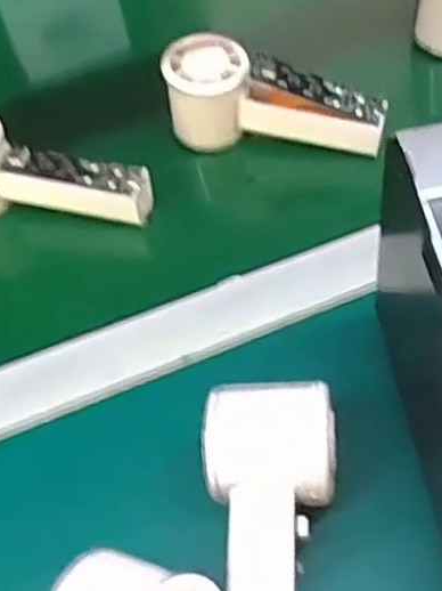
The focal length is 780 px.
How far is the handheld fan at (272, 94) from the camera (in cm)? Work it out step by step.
Opposite edges: (168, 95), (387, 102)
Physical size ≈ 14.8 cm
Apparent size = √((387 - 168)² + (102 - 95)²) = 219 px
Depth = focal length × physical size / apparent size = 780 × 14.8 / 219 = 52.7 cm
